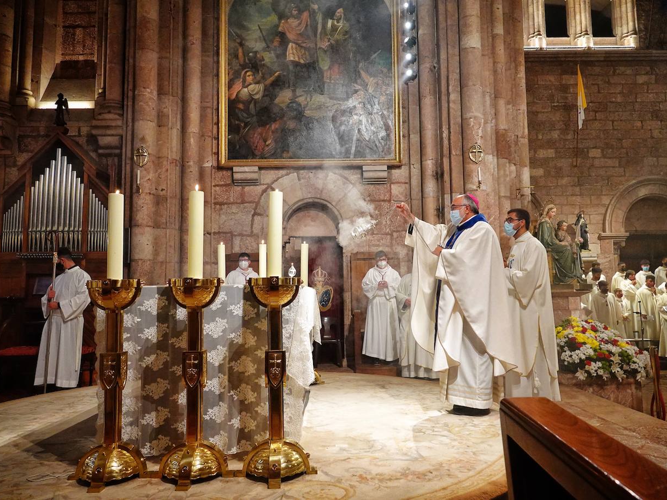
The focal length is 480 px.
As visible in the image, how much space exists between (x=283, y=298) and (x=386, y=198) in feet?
21.2

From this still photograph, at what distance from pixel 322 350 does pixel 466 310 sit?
505cm

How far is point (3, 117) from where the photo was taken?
8.69 m

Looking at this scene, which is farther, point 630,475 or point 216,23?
point 216,23

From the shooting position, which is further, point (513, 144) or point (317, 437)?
point (513, 144)

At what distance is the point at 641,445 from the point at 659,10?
51.1 feet

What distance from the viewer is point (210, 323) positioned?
2677mm

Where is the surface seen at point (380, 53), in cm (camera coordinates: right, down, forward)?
(85, -356, 869)

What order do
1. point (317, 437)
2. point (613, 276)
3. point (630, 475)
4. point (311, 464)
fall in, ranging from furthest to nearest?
point (613, 276) > point (317, 437) > point (311, 464) > point (630, 475)

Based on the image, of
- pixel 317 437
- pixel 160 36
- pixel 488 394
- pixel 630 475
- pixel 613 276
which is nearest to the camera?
pixel 630 475

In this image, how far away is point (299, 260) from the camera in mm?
8884

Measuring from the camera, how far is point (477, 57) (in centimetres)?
777

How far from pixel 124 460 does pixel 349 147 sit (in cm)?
704

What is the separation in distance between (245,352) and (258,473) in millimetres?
684

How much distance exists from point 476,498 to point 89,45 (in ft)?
36.5

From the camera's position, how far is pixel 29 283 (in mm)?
7661

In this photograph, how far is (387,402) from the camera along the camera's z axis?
168 inches

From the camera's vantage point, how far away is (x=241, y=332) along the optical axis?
2716 millimetres

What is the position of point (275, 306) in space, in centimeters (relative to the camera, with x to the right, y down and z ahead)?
(-28, 27, 228)

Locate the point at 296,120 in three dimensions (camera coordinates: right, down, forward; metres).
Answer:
(-0.66, -2.30, 8.56)

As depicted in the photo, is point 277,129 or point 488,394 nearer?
point 488,394

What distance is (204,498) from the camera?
6.83ft

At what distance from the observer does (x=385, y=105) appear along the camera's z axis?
28.3 ft
